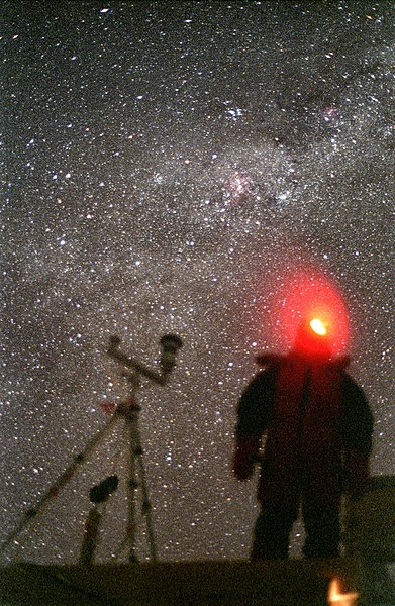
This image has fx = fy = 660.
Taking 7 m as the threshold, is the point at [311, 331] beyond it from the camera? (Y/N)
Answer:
N.
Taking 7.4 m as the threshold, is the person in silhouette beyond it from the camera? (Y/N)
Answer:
N.
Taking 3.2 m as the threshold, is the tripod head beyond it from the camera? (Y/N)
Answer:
Y.
